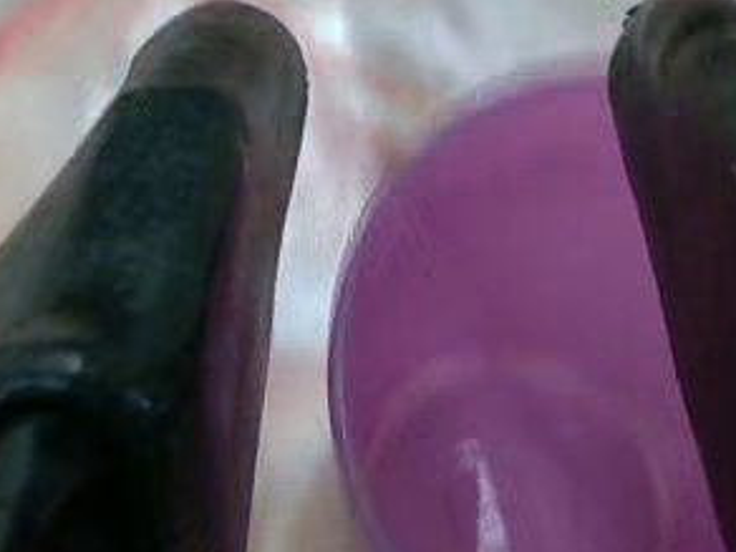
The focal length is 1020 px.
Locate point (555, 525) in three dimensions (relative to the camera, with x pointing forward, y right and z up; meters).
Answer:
(0.184, 0.033, -0.043)

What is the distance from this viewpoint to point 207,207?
0.212ft

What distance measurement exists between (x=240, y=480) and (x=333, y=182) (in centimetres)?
13.4

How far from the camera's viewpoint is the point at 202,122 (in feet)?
0.231

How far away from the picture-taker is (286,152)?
90 millimetres

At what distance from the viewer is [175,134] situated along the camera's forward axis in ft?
0.225

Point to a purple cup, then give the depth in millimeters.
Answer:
(500, 434), 190 millimeters

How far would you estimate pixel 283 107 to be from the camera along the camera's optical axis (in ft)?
0.288

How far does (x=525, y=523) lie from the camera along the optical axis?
0.599 feet

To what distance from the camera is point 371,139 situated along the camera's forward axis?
21.1 cm

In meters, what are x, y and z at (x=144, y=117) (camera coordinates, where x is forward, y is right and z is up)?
(0.070, -0.015, 0.011)

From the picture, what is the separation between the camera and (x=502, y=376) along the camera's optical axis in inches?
7.57
